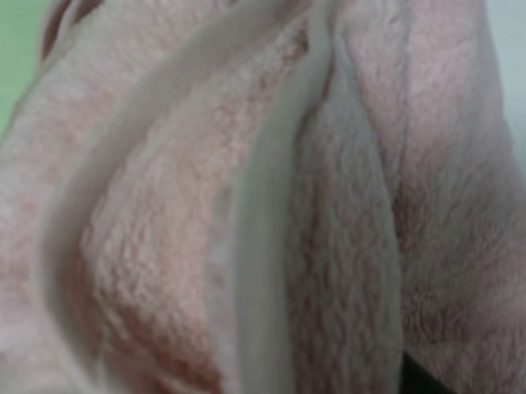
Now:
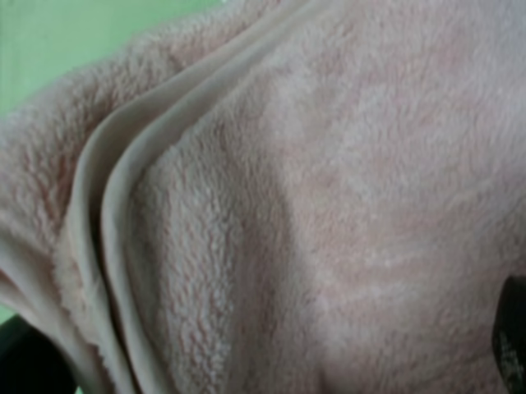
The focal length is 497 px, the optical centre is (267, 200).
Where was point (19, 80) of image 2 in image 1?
out of view
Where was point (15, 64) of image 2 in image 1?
out of view
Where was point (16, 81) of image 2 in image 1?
out of view
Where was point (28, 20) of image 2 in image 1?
out of view
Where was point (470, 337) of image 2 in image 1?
on the gripper
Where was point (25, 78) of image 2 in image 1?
out of view
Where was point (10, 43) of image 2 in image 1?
out of view
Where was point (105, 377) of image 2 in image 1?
on the gripper
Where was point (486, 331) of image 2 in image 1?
on the gripper
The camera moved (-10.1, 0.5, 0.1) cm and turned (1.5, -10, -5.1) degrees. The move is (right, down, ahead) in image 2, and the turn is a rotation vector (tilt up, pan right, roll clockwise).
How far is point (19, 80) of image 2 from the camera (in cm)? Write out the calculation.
Same point in image 1: out of view, so can't triangulate
Depth by eye ≈ 20.2 cm
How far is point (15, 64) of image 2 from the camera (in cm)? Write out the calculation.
Same point in image 1: out of view, so can't triangulate
Depth by eye ≈ 20.1 cm
